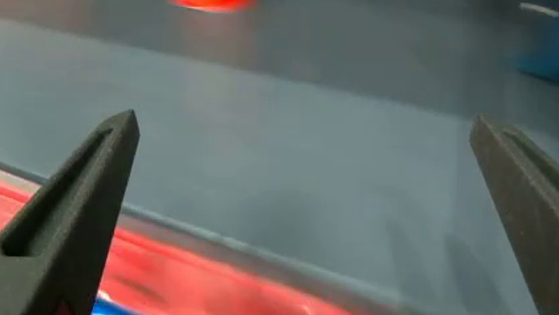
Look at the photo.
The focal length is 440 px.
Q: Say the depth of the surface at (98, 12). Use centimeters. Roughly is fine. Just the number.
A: 36
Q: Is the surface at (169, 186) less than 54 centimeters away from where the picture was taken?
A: yes
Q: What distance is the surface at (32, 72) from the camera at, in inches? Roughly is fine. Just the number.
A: 12
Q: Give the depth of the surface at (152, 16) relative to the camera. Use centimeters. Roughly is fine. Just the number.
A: 35
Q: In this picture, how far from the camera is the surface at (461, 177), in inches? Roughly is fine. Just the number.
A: 9
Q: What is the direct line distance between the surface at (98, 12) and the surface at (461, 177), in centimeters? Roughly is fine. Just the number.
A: 31
